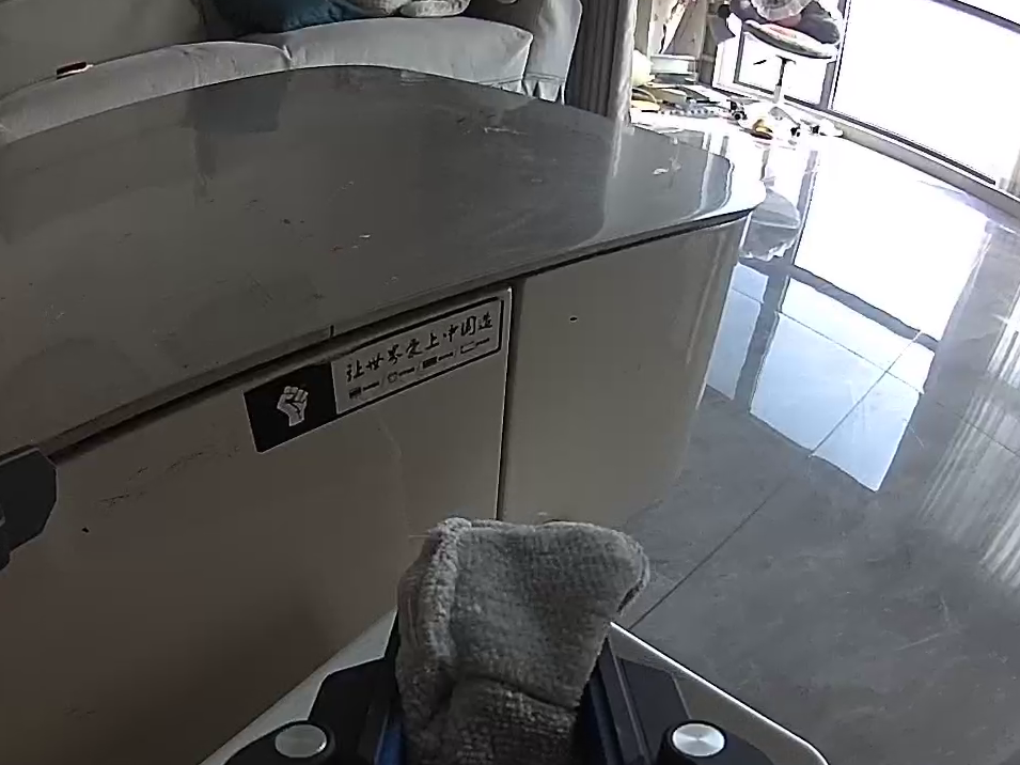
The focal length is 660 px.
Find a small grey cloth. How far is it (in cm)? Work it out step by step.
Pixel: (503, 608)
Edges: (399, 639), (583, 690)
Span in the image = √((583 − 399)² + (690 − 639)²) = 191 px
Actual span ≈ 2.9 cm
Distance from the camera = focal length × actual span ÷ span in the image = 660 × 2.9 ÷ 191 = 10.0 cm
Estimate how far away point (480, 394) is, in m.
0.301
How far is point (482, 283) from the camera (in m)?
0.258
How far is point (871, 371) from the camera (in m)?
1.061
